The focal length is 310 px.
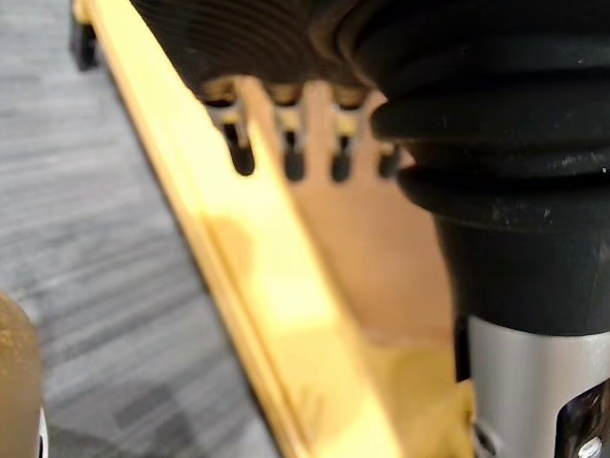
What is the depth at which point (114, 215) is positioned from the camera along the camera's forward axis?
51.9 centimetres

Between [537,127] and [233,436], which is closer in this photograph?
[537,127]

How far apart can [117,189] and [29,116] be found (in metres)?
0.161

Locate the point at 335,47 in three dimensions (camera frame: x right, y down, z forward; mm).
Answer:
(7, -42, 74)

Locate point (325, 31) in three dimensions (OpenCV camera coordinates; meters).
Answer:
(0.004, -0.042, 0.069)

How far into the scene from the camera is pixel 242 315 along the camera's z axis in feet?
1.323

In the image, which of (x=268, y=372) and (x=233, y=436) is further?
(x=233, y=436)

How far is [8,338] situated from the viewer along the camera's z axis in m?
0.101

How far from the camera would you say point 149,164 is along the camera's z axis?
57.4cm

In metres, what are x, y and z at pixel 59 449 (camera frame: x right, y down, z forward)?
(-0.327, 0.292, 0.403)

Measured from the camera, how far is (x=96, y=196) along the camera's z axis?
1.674 ft

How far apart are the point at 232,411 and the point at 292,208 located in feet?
1.227

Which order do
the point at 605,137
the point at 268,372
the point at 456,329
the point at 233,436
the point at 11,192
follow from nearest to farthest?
the point at 605,137
the point at 456,329
the point at 268,372
the point at 11,192
the point at 233,436

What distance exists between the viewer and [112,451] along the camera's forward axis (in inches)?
17.12

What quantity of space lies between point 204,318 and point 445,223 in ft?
1.841

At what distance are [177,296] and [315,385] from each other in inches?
11.11

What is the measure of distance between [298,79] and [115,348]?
1.703 ft

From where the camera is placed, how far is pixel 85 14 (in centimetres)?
47.1

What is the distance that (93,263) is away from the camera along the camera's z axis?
19.02 inches

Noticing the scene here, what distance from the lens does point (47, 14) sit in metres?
0.546

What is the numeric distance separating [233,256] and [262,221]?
0.068 metres

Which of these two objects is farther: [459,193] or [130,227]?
[130,227]

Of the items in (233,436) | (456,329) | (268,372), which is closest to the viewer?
(456,329)
